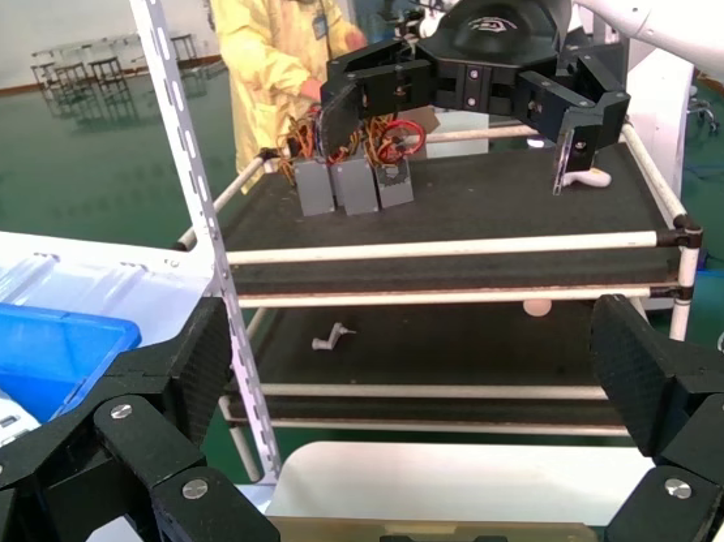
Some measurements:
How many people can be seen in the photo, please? One
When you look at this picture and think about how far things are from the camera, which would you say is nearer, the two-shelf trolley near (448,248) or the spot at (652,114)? The two-shelf trolley near (448,248), it seems.
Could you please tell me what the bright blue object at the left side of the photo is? A plastic bin
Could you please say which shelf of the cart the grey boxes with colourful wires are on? The top shelf
